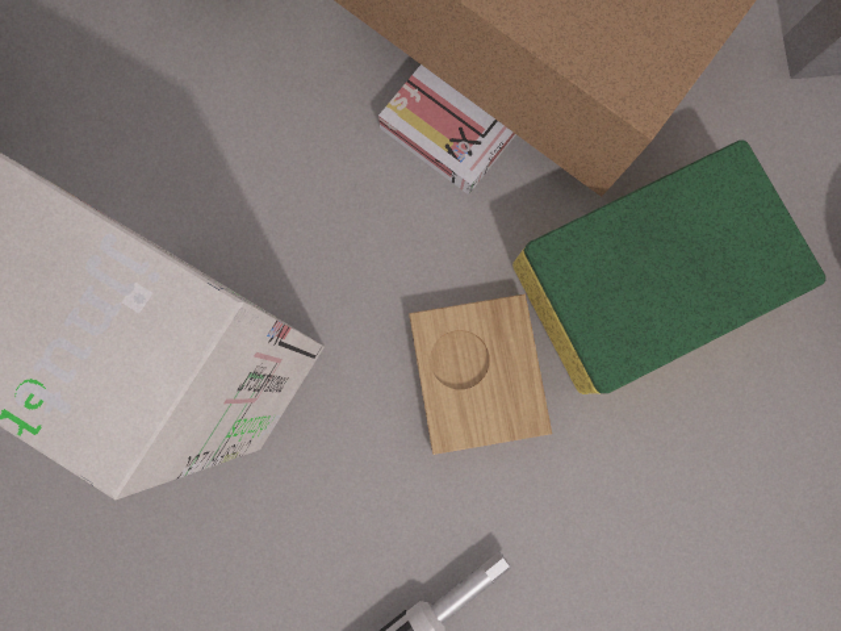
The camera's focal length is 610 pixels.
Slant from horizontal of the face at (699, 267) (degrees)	0
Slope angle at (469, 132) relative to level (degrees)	0
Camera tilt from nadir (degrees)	8
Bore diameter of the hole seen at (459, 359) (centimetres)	2.7
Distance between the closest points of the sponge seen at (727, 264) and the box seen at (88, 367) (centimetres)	9.6
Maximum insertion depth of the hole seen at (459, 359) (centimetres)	0.4
